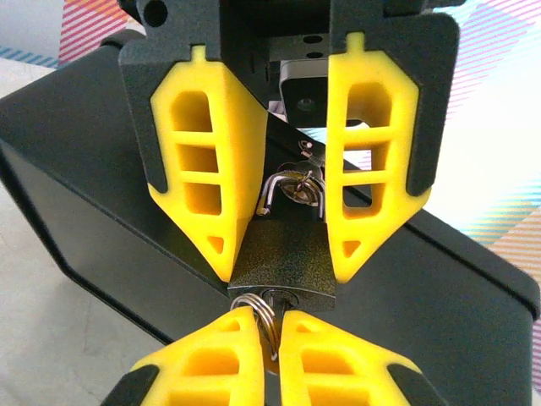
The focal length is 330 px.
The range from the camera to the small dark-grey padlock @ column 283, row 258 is 101 millimetres.
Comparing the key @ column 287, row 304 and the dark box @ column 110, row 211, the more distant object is the dark box.
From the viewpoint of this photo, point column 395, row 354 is 66 millimetres away.
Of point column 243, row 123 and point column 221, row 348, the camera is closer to point column 221, row 348.
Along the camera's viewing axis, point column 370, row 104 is 77 millimetres out.
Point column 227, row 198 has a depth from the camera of 90 millimetres.
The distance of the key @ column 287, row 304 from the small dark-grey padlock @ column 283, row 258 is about 13 millimetres.
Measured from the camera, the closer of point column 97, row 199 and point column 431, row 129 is point column 431, row 129.
